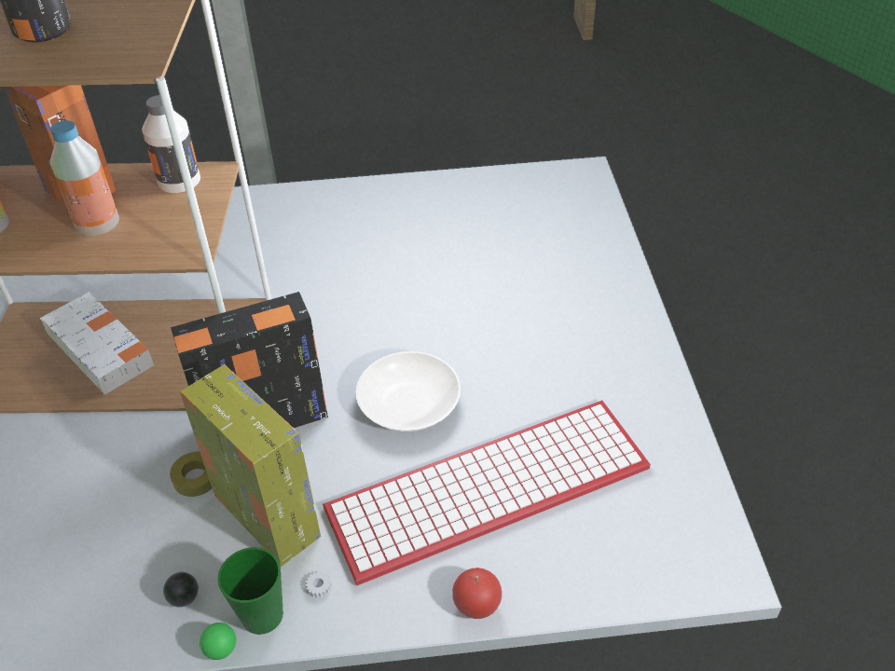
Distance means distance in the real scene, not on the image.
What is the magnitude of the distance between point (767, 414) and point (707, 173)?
954 mm

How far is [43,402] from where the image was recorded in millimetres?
1435

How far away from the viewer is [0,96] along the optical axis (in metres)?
3.320

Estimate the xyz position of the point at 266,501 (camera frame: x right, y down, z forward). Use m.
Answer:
(-0.215, 0.198, 1.133)

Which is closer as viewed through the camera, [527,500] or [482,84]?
[527,500]

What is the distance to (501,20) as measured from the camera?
11.883ft

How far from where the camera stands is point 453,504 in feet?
4.179

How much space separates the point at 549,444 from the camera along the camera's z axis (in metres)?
1.342

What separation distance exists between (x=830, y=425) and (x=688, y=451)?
102.0cm

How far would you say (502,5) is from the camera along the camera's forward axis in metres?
3.712

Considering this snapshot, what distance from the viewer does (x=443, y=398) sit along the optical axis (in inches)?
55.80

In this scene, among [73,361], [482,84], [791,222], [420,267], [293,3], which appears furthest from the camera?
[293,3]

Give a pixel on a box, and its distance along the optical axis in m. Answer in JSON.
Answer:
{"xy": [260, 354], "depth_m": 1.271}

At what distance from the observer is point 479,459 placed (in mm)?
1327

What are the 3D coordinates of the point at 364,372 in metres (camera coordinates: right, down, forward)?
(-0.123, 0.055, 1.423)

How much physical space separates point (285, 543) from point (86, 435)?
1.277 feet

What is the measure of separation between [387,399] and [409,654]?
0.397 metres

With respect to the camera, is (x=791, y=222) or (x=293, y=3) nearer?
(x=791, y=222)
